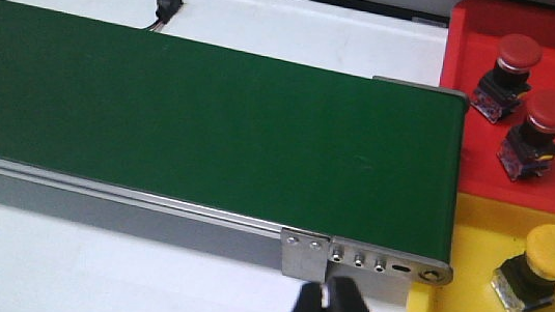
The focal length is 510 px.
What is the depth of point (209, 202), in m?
0.338
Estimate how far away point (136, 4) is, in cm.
55.4
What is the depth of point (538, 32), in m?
0.531
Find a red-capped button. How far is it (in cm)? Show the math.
Pixel: (520, 52)
Endpoints: (499, 52), (540, 52)
Size in the image = 540 − 499 = 41 px
Physical size ≈ 3.4 cm
Distance = focal length × physical size ÷ size in the image = 510 × 3.4 ÷ 41 = 42.3 cm
